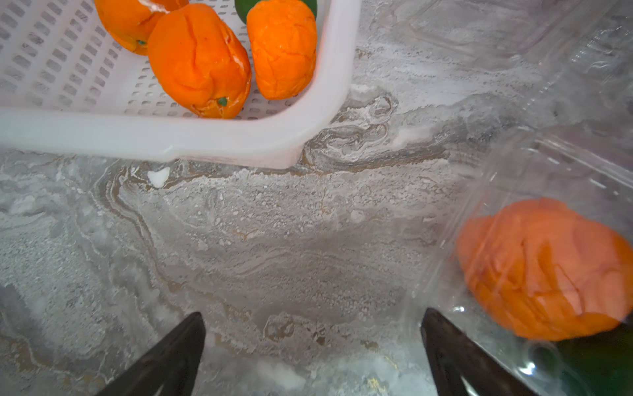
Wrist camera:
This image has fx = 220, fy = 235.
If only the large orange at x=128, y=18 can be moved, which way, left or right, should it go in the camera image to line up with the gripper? Right.
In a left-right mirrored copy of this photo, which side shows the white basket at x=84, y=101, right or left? Right.
